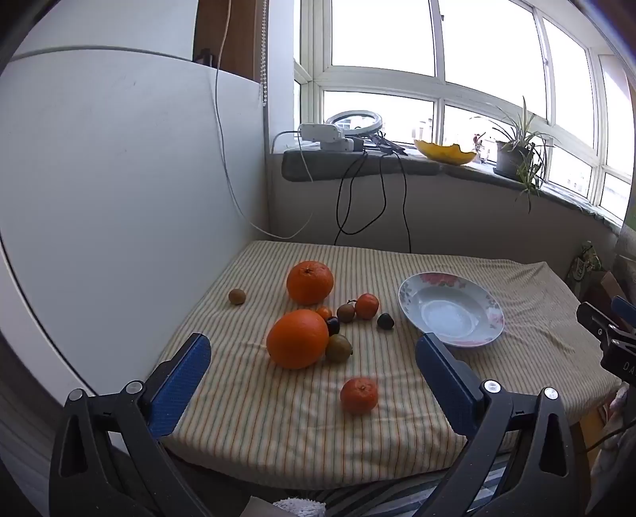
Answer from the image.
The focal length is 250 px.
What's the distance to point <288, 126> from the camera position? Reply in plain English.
Estimated at 72.7 cm.
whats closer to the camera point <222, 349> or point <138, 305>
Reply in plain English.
I'd say point <138, 305>.
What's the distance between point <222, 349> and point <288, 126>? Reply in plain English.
Close to 72.2 cm.
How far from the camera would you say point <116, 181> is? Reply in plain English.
Point <116, 181> sits about 18.6 cm away.
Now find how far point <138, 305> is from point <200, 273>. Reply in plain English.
Best guess: 14.7 cm.
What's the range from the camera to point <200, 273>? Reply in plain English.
It's 38.1 cm away.
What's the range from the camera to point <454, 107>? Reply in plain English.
Close to 101.3 cm.
